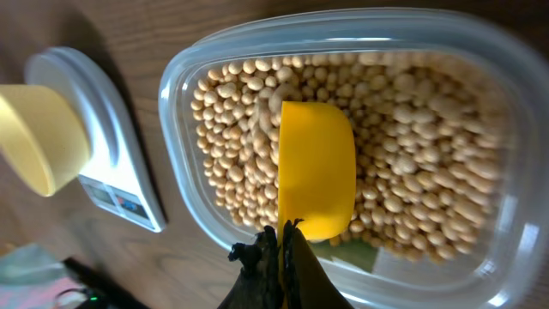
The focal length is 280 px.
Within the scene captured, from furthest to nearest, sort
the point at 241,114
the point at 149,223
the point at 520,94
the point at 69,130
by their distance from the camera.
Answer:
the point at 149,223, the point at 69,130, the point at 241,114, the point at 520,94

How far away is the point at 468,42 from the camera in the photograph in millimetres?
75

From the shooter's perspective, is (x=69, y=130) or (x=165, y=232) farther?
(x=165, y=232)

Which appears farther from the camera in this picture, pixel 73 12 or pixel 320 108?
pixel 73 12

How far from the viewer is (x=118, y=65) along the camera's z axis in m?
0.27

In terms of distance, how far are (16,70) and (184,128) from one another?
16.85 inches

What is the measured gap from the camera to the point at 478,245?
102 mm

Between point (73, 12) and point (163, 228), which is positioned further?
point (163, 228)

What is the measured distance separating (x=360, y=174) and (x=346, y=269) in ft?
0.15

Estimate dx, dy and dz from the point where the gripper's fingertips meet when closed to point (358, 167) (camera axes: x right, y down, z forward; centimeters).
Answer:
(4.1, -2.8, 3.6)

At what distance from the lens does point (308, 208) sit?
113mm

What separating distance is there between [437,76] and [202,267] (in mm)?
340

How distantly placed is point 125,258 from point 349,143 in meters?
0.51

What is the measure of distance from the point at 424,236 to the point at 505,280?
0.03 meters

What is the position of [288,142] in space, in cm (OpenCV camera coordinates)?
(0.7, -0.4, 11.4)

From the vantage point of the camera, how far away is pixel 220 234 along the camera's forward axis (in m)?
0.17

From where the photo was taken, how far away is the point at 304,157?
0.11m

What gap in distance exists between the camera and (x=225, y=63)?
0.14 meters

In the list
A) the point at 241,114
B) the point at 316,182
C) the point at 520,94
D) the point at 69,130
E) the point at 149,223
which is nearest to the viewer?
the point at 520,94

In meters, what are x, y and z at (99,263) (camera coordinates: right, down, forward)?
(-0.366, 0.236, 0.587)

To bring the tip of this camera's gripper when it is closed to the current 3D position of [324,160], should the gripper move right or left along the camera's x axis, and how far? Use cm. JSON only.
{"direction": "right", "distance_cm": 2.2}

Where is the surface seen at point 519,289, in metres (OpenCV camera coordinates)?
(0.080, 0.044, 0.089)

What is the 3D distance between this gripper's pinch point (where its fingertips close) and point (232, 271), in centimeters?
24.9

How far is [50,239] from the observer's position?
0.74 m

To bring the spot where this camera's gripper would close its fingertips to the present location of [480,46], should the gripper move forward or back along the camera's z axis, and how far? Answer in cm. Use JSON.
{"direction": "back", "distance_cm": 2.1}

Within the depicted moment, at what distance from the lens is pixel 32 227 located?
80.2cm

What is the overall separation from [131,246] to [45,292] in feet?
2.92
